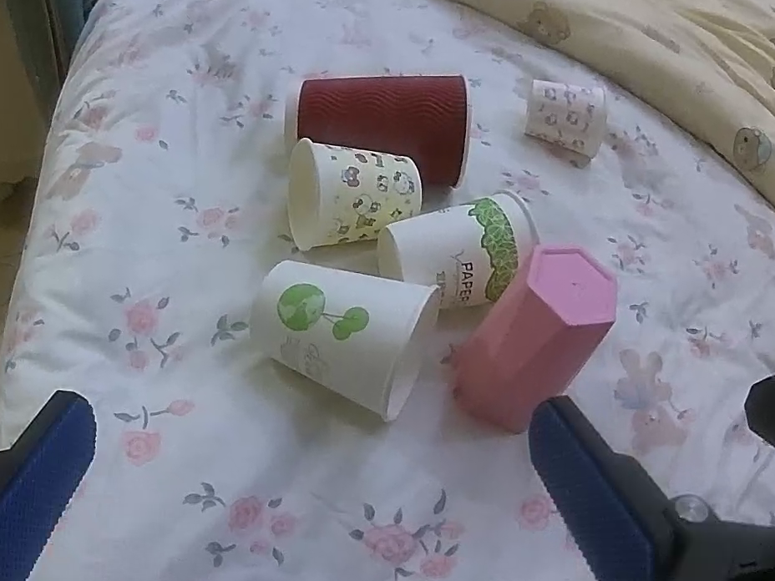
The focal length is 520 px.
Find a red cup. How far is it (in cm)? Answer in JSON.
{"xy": [421, 120], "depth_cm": 33.6}
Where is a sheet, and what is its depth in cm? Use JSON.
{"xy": [267, 568], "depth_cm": 20.5}
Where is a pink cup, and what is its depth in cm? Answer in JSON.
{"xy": [559, 305], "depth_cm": 20.9}
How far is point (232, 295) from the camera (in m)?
0.306
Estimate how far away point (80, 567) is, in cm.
17.6
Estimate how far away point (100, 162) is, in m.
0.351
